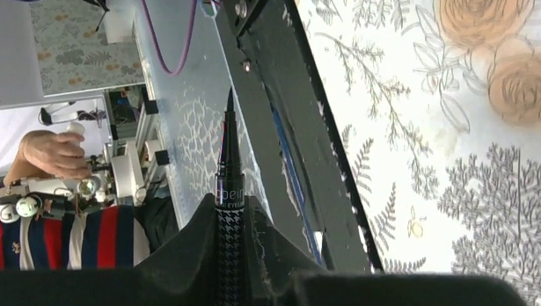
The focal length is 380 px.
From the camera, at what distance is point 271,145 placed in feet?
1.113

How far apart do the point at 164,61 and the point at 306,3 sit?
0.418m

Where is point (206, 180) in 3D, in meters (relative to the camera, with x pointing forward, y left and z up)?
(0.538, 0.092, -0.039)

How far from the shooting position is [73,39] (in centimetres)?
203.2

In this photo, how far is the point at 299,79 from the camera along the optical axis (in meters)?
0.287

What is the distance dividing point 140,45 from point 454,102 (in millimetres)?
743

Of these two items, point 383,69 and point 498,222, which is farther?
point 383,69

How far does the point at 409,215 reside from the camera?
0.217m

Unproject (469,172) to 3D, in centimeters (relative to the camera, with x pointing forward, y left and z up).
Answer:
(18.1, -9.0, -0.9)

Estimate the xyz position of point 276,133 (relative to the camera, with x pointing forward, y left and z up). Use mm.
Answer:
(326, -5, 17)

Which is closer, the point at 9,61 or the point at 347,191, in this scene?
the point at 347,191

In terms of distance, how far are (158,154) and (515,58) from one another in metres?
0.649

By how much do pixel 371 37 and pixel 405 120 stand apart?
0.165ft

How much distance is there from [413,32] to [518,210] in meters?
0.093

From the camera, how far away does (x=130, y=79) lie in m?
2.190

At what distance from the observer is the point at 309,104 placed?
11.10 inches

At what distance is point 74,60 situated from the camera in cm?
203.5

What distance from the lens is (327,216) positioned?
286 mm

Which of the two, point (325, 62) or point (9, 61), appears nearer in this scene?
point (325, 62)

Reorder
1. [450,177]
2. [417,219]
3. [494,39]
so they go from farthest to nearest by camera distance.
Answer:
[417,219] > [450,177] > [494,39]

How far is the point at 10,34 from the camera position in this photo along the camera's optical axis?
182.2 centimetres

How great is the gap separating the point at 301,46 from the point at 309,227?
0.141 metres

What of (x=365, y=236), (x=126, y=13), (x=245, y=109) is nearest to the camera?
(x=365, y=236)
